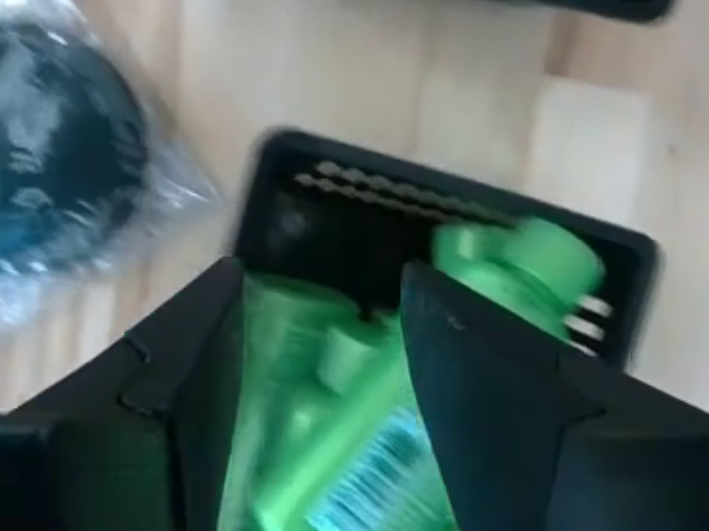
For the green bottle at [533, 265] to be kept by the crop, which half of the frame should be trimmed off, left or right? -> Left.
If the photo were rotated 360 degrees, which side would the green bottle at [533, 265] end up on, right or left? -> Right.
